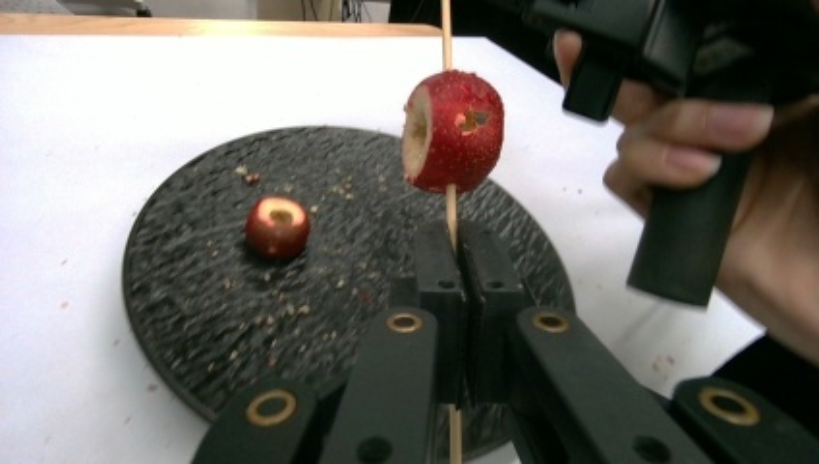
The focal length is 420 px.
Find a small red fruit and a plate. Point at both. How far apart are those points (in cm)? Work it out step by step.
Small red fruit: at (277, 227), depth ≈ 19.0 cm
Plate: at (192, 290), depth ≈ 16.8 cm
Difference in the image plane ≈ 3.8 cm
Depth difference = 19.0 − 16.8 = 2.2 cm
Distance = √(difference in the image plane² + depth difference²) = √(3.8² + 2.2²) = 4.4 cm
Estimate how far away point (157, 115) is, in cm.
27.3
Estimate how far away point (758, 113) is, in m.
0.120
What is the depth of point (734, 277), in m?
0.133
